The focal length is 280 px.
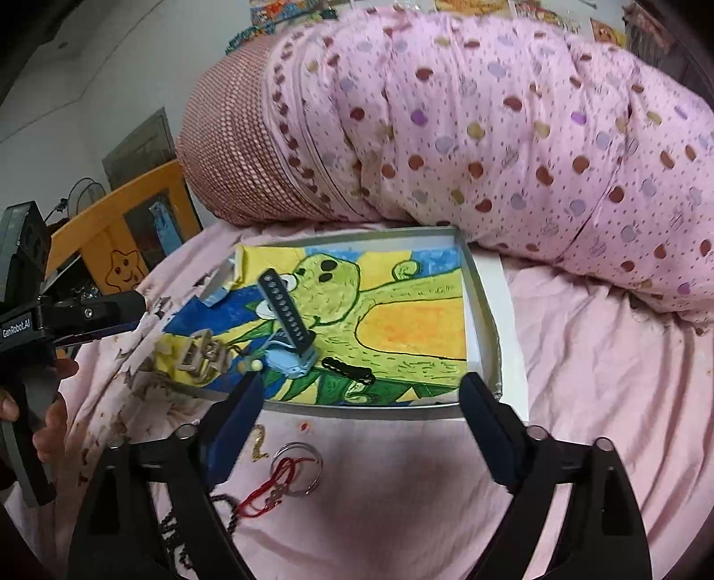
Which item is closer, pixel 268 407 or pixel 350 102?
pixel 268 407

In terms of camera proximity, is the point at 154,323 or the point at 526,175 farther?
the point at 154,323

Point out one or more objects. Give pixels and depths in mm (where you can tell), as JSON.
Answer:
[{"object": "shallow metal tray", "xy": [480, 304], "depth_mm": 251}, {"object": "black bracelet", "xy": [348, 370]}, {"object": "blue watch", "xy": [290, 359], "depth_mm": 250}, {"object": "beige watch", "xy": [201, 353], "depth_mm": 251}]

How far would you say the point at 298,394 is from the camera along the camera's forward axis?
0.238m

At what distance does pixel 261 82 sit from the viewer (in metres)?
0.279

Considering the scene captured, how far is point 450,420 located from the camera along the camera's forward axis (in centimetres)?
19.6

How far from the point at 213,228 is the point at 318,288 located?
1.213 feet

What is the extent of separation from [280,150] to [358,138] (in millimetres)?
117

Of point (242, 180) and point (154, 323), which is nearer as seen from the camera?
point (154, 323)

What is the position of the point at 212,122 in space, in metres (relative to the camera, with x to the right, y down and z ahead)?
(-0.245, -0.298, 0.337)

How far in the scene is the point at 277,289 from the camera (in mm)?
192

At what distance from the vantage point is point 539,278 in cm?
29.5

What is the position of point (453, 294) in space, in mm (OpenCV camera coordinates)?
(106, -7, 299)

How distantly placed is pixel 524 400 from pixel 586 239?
0.617 feet

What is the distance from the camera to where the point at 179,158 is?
46.8 centimetres

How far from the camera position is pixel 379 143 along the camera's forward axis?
11.50 inches

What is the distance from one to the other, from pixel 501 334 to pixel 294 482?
235mm

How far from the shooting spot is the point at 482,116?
0.211 m
